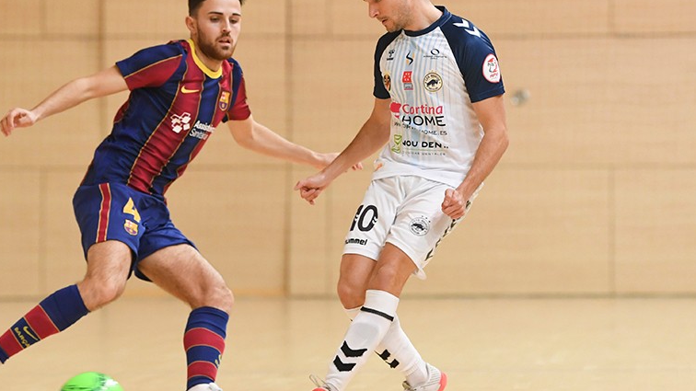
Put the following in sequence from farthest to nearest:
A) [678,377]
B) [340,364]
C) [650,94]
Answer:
[650,94] > [678,377] > [340,364]

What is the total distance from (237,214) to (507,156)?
9.15 feet

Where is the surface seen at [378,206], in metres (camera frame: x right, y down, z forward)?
(0.12, 0.04, 9.05)

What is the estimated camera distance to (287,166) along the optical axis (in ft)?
74.7

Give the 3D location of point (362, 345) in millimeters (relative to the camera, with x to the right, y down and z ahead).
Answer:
(54, 565, 8464)

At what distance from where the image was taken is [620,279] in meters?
22.3

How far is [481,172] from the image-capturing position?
8.68m

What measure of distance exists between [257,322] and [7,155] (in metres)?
5.91

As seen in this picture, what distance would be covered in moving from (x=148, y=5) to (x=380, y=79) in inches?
528

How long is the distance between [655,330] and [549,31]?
21.5 feet

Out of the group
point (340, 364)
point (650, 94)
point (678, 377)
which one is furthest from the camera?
point (650, 94)

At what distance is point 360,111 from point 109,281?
1375 centimetres

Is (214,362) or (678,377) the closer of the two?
(214,362)

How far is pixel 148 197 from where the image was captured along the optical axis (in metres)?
9.83

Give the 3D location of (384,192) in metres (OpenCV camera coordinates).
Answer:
(0.15, -0.01, 9.16)

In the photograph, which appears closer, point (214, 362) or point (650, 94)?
point (214, 362)

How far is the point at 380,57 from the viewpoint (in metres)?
9.53

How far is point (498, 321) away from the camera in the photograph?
17.9 metres

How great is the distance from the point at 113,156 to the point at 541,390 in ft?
8.08

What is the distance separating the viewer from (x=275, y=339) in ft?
50.4

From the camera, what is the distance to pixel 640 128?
73.4 ft

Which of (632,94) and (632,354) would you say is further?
(632,94)

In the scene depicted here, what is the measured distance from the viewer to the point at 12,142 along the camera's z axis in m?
22.8
